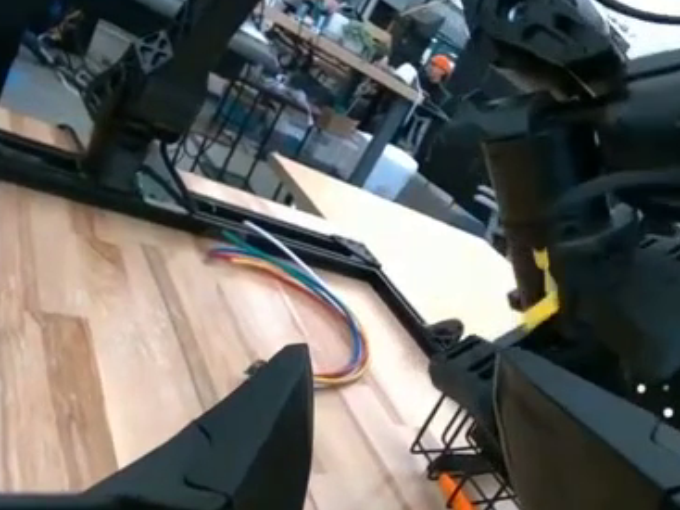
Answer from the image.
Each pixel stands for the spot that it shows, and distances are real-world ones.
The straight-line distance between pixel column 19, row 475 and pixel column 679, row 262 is 35 centimeters.
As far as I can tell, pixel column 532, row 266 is 32 centimeters from the camera.
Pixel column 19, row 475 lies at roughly 31 centimeters from the camera.
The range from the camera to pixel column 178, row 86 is 57 centimeters.
